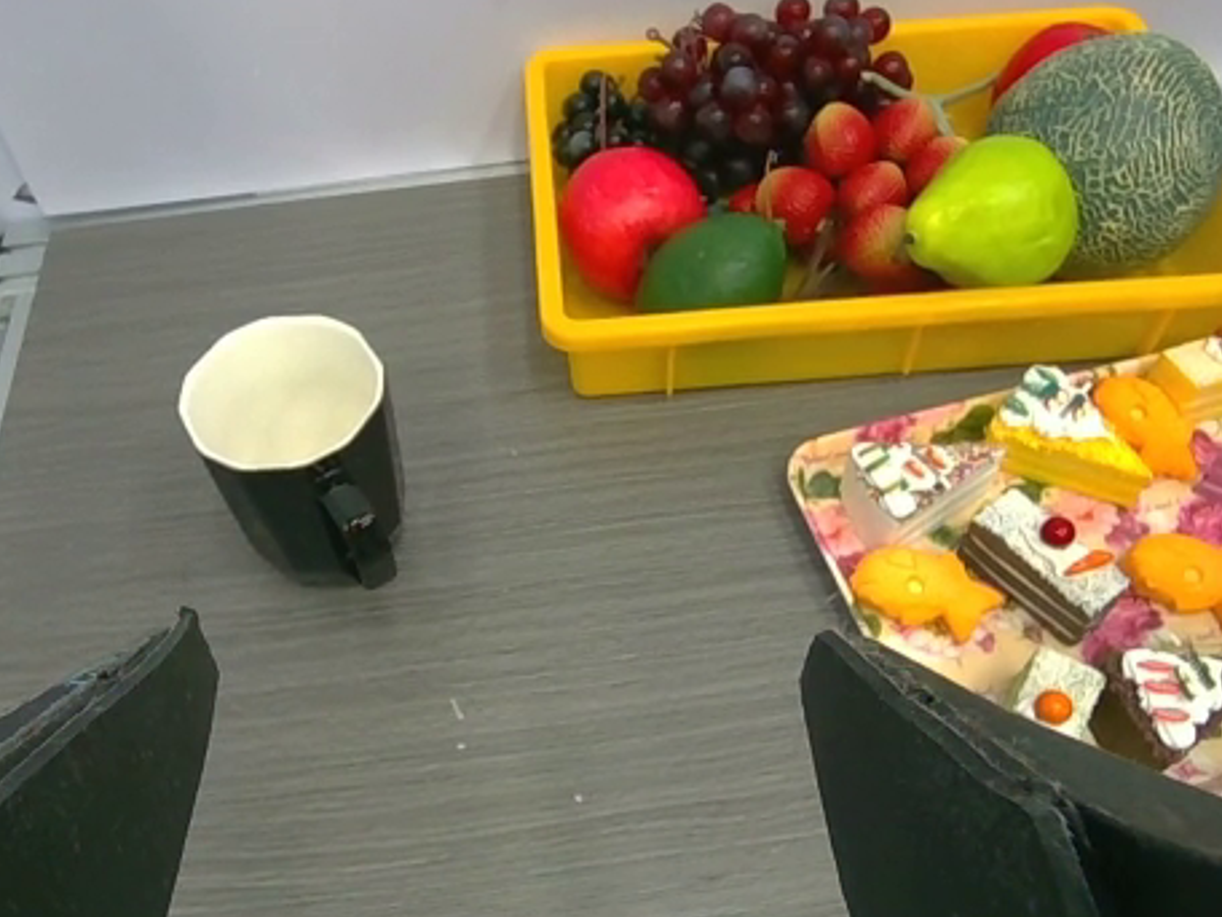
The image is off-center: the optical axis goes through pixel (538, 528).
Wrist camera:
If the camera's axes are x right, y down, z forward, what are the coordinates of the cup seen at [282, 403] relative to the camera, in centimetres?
[-11.1, -5.4, 45.7]
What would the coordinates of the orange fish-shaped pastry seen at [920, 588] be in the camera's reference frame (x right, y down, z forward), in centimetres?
[16.7, 2.6, 45.9]
